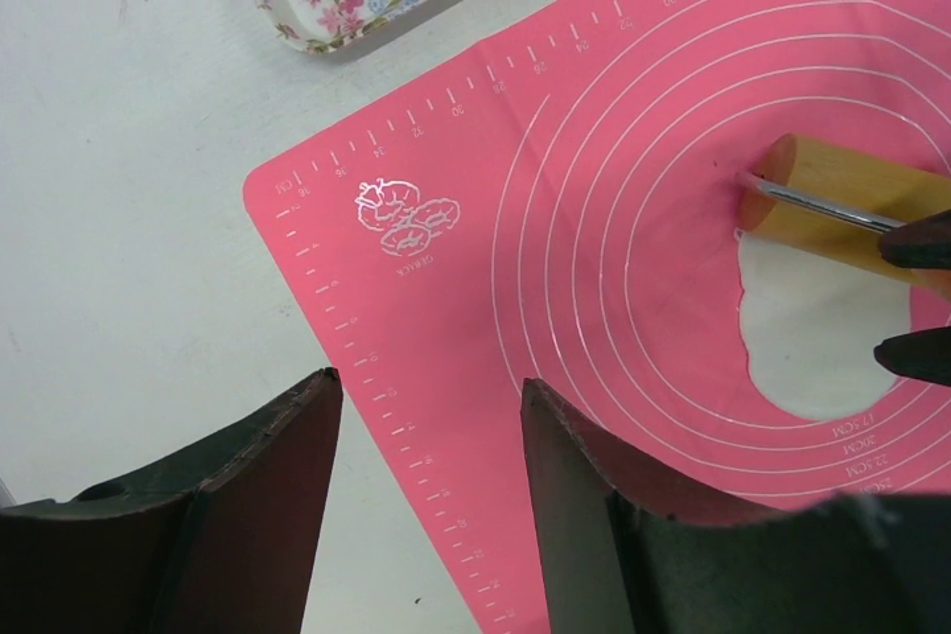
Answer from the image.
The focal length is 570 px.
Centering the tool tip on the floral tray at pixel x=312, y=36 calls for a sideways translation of five centimetres to the left.
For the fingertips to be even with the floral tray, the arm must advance sixteen centimetres.
